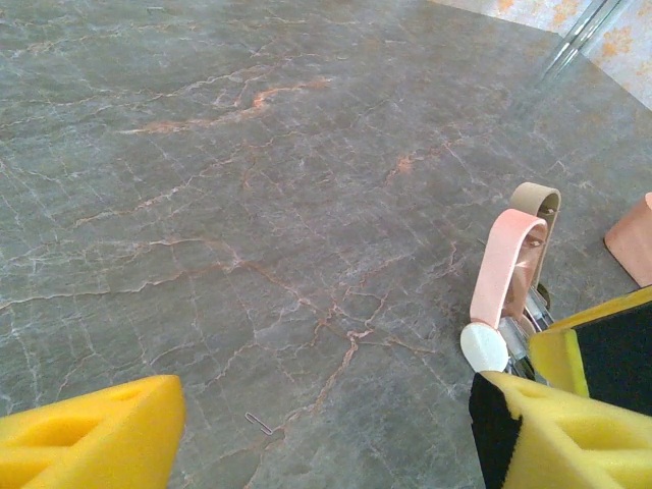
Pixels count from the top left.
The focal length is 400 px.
<question>quick q: the pink stapler located at (506, 267) farther from cam than the pink block located at (634, 239)? Write 1 for yes and 0 for no.</question>
<answer>0</answer>
<question>Straight-line distance, the pink block located at (634, 239) to the grey table located at (256, 153)? Report lengths in cm.</question>
<answer>about 28.3 cm</answer>
<question>Need depth of the grey table located at (256, 153) from the camera. Report lengths in cm.</question>
<answer>about 24.8 cm</answer>
<question>Need to know if the surface at (65, 85) is further from the camera than the surface at (235, 304). Write 1 for yes and 0 for no.</question>
<answer>1</answer>
